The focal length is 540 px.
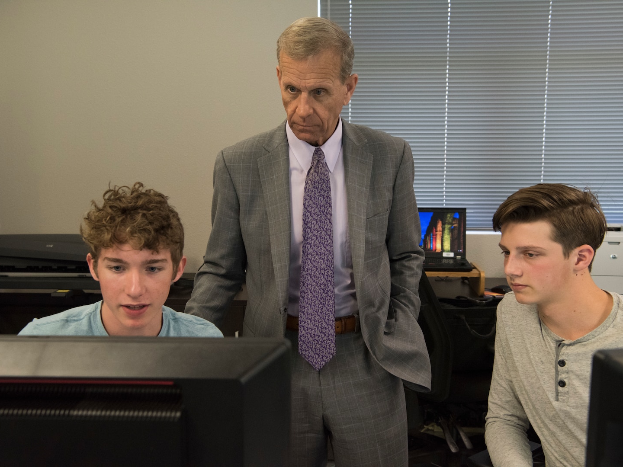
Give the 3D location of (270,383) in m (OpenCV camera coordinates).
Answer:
(-0.04, 0.14, 0.49)

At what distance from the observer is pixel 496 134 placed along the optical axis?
10.3ft

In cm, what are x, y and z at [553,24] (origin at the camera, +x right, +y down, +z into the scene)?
(138, -120, 303)

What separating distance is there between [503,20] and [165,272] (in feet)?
8.95

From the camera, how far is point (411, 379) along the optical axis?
1.36 meters

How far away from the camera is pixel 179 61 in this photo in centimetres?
288

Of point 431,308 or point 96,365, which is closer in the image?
point 96,365

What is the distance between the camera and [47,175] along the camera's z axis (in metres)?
3.01

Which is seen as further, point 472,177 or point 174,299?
point 472,177

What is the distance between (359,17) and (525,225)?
7.19ft

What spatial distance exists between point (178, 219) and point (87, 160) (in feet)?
6.67

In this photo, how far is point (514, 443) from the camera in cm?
124

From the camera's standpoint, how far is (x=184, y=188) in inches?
117

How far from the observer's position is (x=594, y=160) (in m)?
3.13

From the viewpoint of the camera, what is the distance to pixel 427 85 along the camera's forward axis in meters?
3.14

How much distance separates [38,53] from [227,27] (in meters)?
1.03

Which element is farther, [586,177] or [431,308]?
[586,177]

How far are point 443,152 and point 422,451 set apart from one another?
169cm

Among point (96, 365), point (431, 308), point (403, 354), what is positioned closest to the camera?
point (96, 365)

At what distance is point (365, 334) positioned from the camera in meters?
1.32

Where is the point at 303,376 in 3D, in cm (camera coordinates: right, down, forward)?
(-2, 36, 135)

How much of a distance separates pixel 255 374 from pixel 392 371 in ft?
3.07

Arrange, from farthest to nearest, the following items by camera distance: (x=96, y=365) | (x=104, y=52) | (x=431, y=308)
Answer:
(x=104, y=52), (x=431, y=308), (x=96, y=365)
